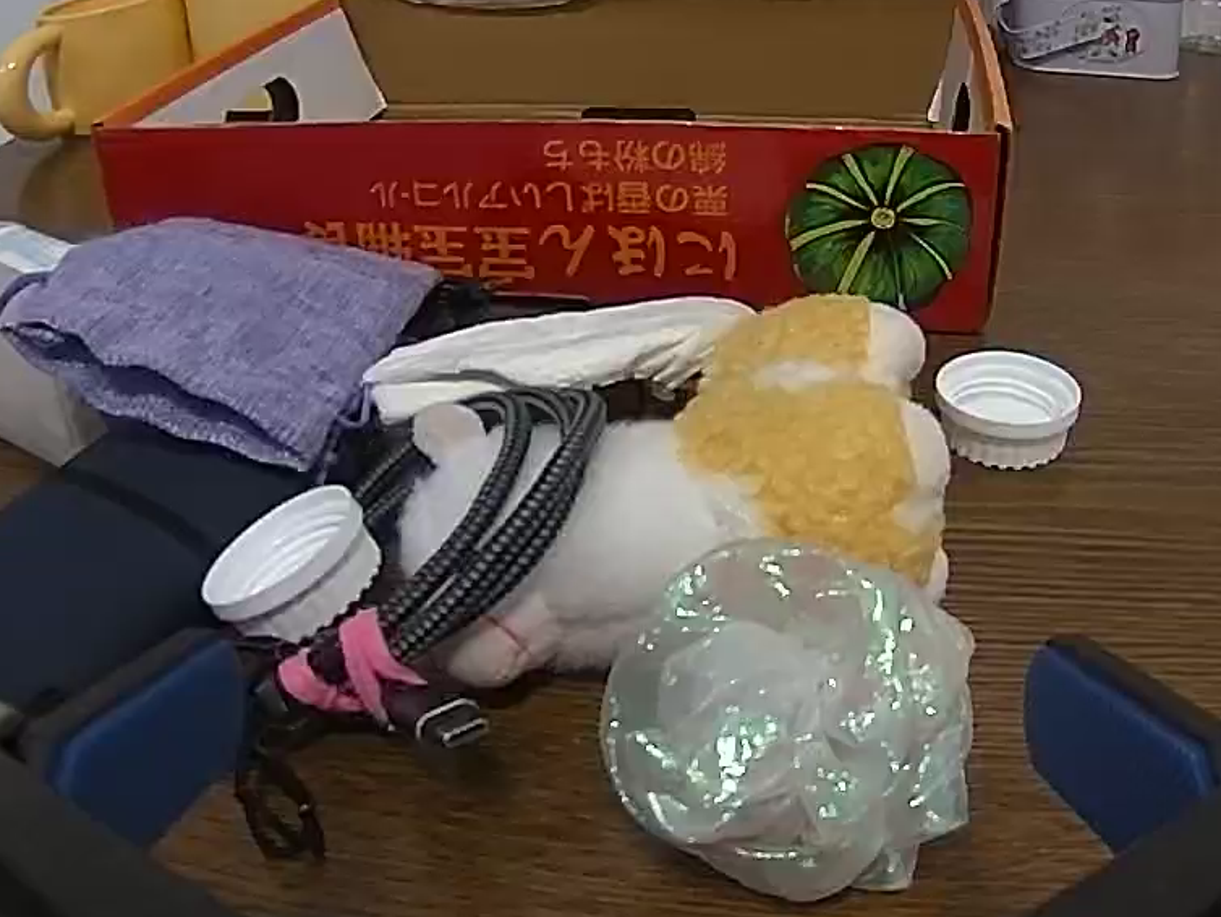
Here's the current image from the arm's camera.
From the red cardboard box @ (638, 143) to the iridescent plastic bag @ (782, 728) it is 23.3 centimetres.
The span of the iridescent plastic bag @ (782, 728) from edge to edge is 6.4 centimetres.
